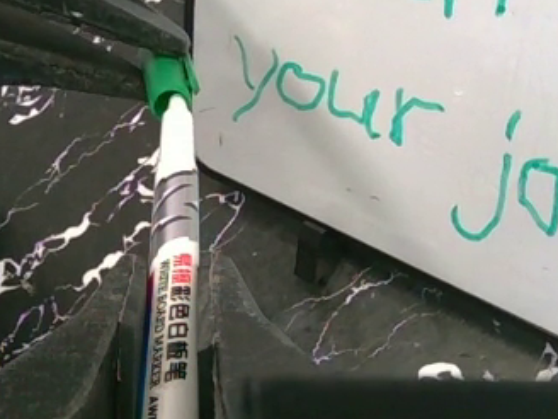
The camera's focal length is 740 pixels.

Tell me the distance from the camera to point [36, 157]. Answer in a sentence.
Point [36, 157] is at a depth of 47.6 cm.
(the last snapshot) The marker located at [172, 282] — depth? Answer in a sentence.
The z-distance from the camera to the marker located at [172, 282] is 13.5 cm.
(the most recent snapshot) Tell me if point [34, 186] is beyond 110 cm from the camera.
no
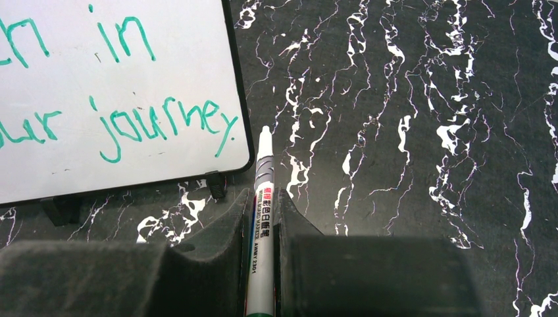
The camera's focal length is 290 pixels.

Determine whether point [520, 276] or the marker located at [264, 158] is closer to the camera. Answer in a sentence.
Looking at point [520, 276] and the marker located at [264, 158], what sits nearer the lens is the marker located at [264, 158].
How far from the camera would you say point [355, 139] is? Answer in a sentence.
The camera is separated from point [355, 139] by 33.8 cm.
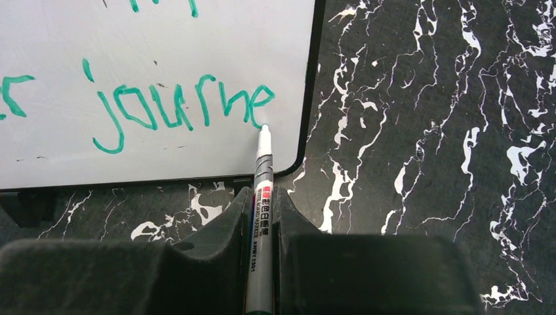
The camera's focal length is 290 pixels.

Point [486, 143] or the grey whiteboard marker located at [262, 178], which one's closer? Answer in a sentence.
In the depth comparison of the grey whiteboard marker located at [262, 178] and point [486, 143], the closer one is the grey whiteboard marker located at [262, 178].
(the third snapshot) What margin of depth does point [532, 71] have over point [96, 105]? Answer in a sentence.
The depth of point [532, 71] minus the depth of point [96, 105] comes out to 14.5 cm.
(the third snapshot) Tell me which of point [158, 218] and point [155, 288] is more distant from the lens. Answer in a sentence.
From the camera's viewpoint, the farther of point [158, 218] and point [155, 288] is point [158, 218].
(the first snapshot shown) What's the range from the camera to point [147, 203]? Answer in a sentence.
The camera sees point [147, 203] at a depth of 43.9 cm.
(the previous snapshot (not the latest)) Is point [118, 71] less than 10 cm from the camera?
no
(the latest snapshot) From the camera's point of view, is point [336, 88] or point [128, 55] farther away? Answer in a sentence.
Ranking point [128, 55] and point [336, 88] by depth, the farther comes out as point [336, 88].
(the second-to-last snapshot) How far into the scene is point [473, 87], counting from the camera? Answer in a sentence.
Measured from the camera, point [473, 87] is 36.9 cm away.
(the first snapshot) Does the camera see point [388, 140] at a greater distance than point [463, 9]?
yes
